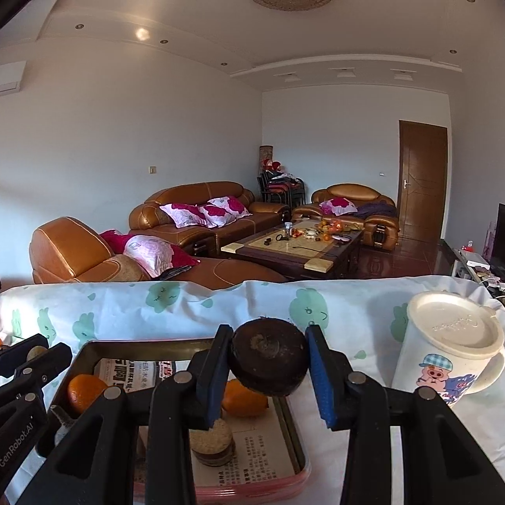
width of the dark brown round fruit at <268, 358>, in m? About 0.037 m
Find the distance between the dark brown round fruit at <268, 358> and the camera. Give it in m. About 0.099 m
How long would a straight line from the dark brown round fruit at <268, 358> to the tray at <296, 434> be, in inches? About 4.6 in
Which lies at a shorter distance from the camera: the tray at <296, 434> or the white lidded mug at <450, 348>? The white lidded mug
